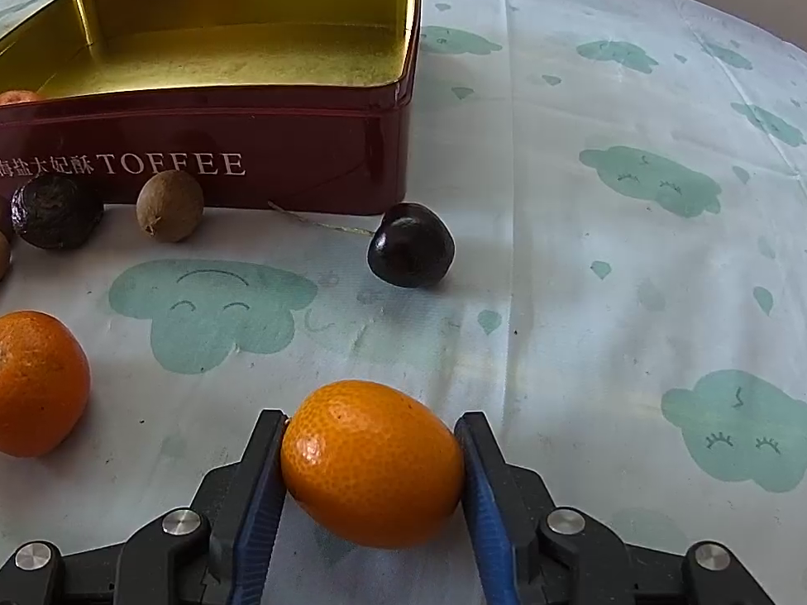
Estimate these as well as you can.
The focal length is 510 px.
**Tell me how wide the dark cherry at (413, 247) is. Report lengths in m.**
About 0.024 metres.

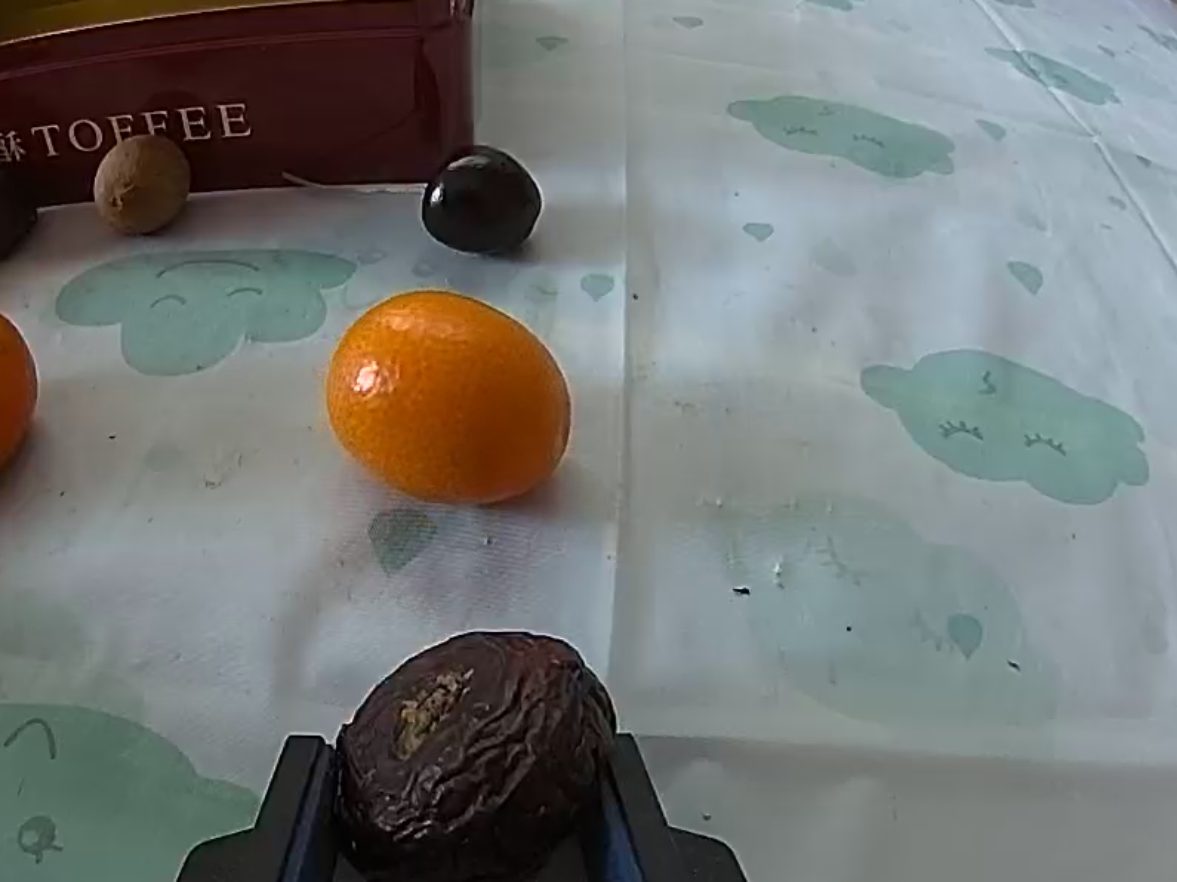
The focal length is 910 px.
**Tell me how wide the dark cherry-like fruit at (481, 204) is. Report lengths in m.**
About 0.025 metres.

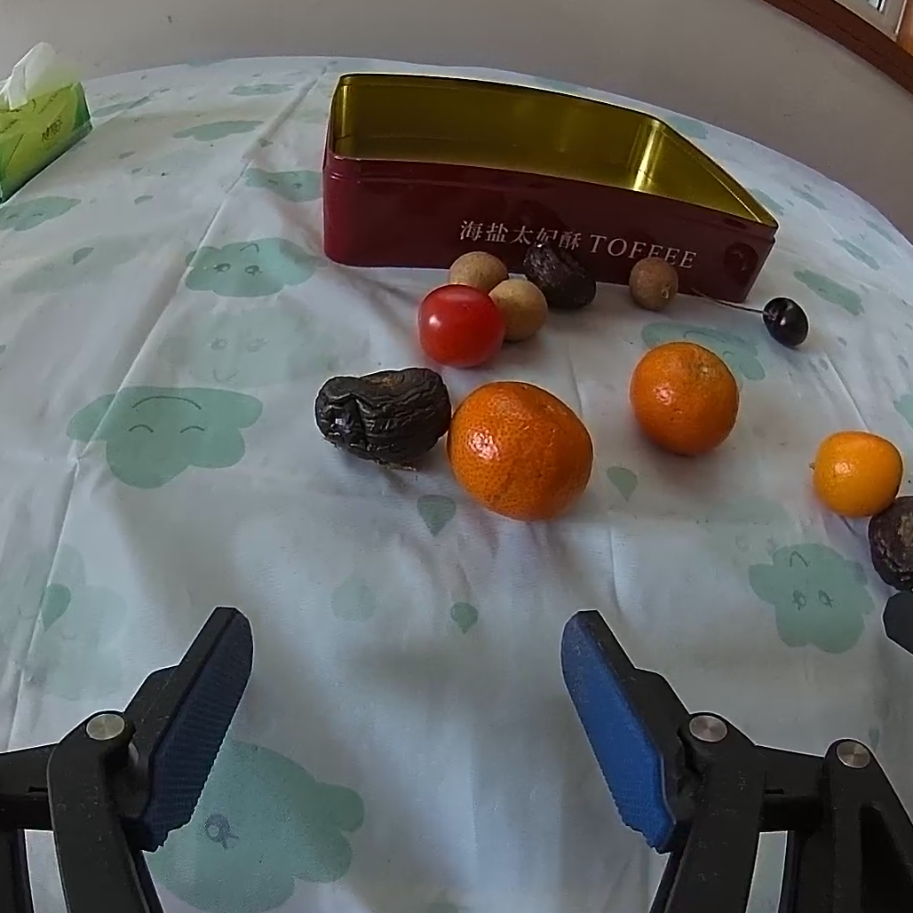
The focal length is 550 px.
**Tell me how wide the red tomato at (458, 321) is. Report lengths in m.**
About 0.030 metres.

